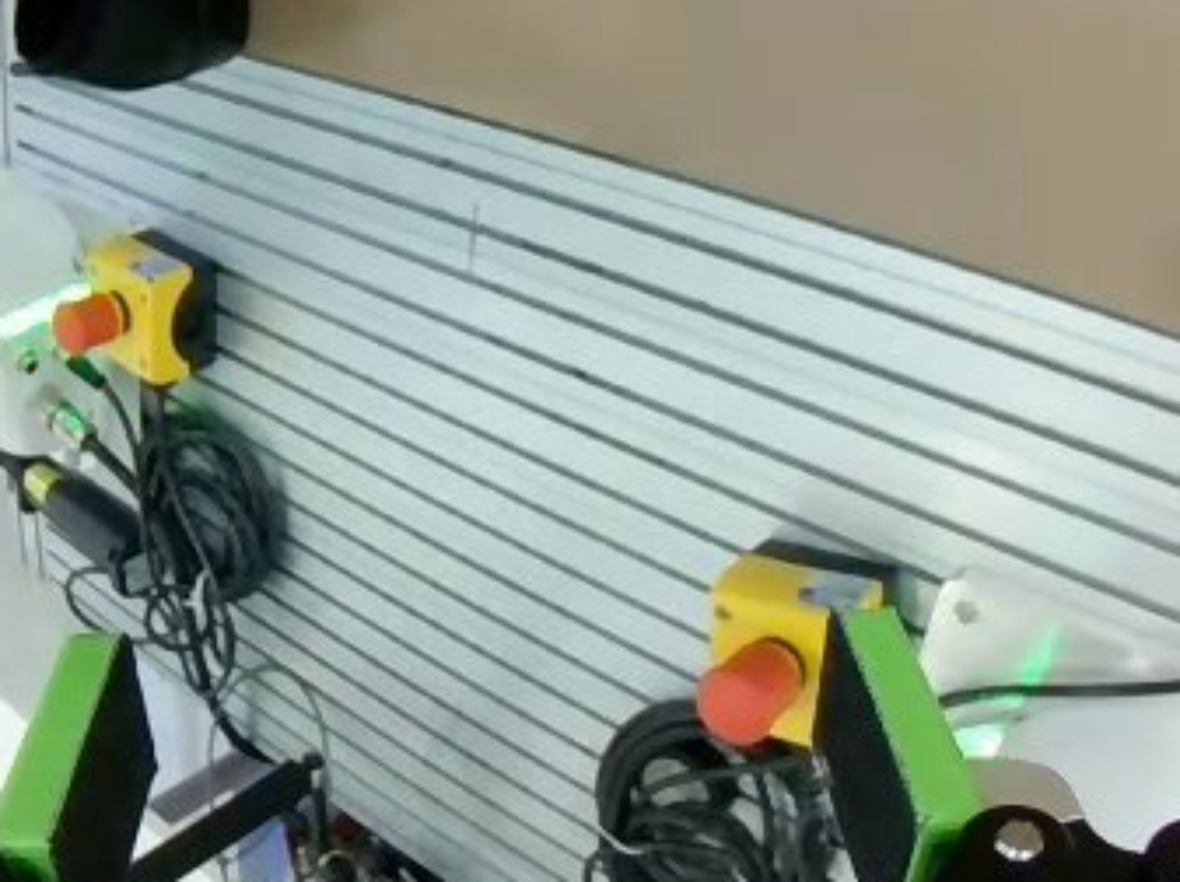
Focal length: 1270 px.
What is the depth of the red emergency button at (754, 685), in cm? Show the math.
Real span ~ 5.0 cm
Opposite edges: (709, 730), (789, 651)
Apparent span = sqrt((789 - 709)**2 + (730 - 651)**2) = 112 px
Depth = focal length * real span / apparent span = 1270 * 5.0 / 112 = 56.7 cm
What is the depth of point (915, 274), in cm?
52.5
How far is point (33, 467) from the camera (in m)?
1.05
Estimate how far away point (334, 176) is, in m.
0.74
